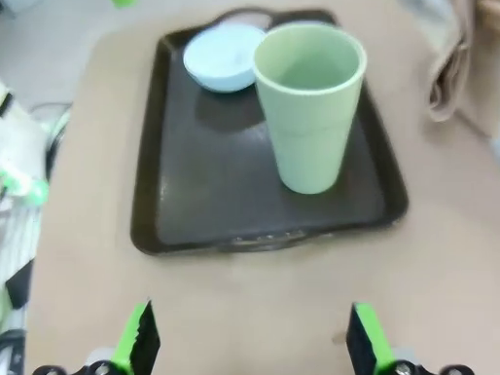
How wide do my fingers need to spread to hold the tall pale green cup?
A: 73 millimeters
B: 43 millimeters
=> A
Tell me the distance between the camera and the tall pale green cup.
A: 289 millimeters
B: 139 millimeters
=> A
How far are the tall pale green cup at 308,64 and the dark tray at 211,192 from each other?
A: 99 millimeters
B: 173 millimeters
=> B
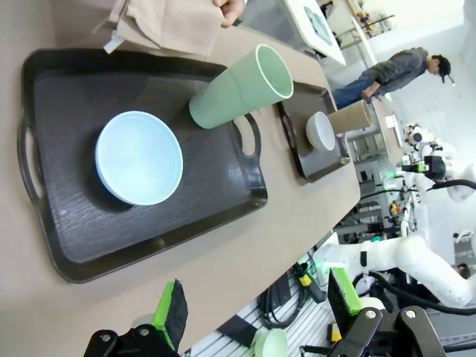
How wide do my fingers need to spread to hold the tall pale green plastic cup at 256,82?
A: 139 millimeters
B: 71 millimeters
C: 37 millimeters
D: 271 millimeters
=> B
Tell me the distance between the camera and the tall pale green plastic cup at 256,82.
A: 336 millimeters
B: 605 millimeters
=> A
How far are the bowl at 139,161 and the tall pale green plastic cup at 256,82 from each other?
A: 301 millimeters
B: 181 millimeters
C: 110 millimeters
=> B
